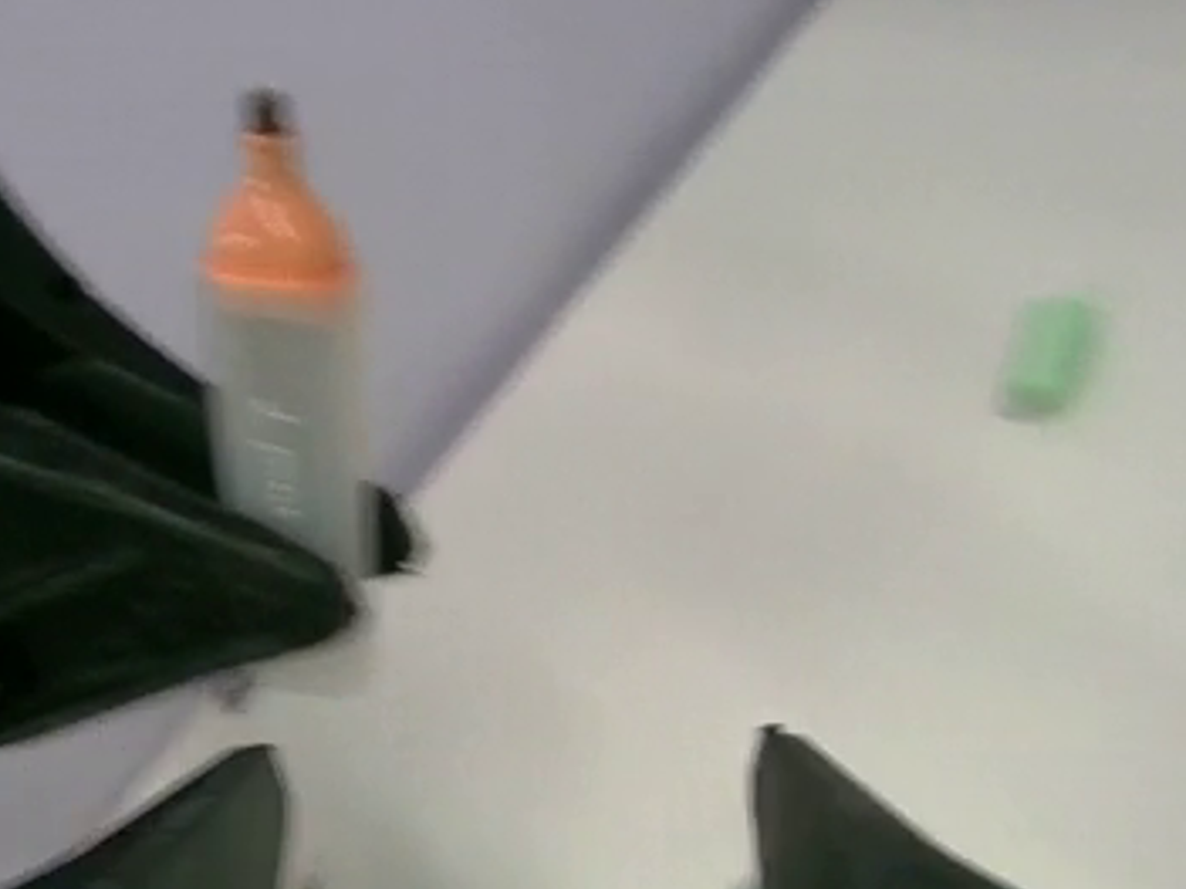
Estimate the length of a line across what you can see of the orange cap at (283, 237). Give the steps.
Physical span ≈ 2.5 cm
Edge pixels: (277, 300), (294, 132)
Apparent span = √((294 − 277)² + (300 − 132)²) = 169 px
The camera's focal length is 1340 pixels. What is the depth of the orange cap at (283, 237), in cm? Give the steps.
Distance from the camera = focal length × physical span ÷ apparent span = 1340 × 2.5 ÷ 169 = 19.8 cm
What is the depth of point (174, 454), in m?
0.22
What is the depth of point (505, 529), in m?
0.66
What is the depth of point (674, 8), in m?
0.71
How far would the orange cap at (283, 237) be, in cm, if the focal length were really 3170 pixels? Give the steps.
Distance from the camera = focal length × physical span ÷ apparent span = 3170 × 2.5 ÷ 169 = 46.9 cm
